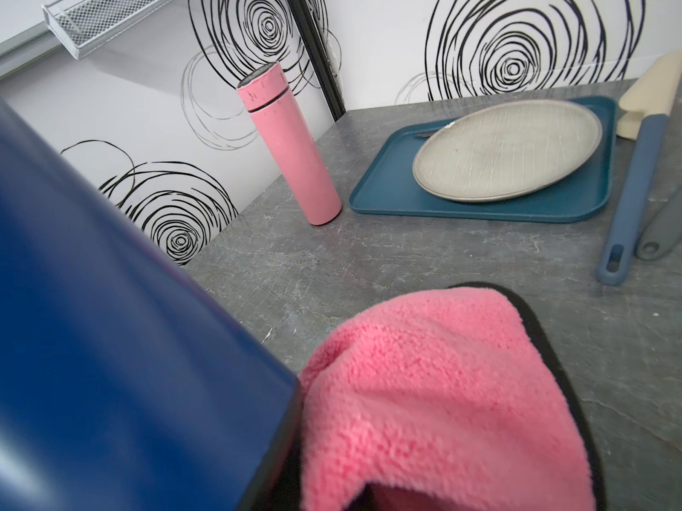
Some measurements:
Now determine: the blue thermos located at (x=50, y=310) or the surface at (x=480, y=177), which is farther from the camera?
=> The surface at (x=480, y=177).
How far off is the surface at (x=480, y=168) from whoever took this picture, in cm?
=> About 39.9 cm.
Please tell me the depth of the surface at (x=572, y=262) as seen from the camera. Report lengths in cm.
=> About 28.2 cm.
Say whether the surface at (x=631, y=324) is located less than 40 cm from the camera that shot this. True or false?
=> True.
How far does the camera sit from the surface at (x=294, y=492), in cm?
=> About 6.7 cm.
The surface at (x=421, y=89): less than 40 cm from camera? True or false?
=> False.
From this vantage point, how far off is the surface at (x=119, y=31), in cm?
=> About 42.9 cm.
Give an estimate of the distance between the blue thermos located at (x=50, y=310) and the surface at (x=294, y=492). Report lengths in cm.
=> About 6.6 cm.
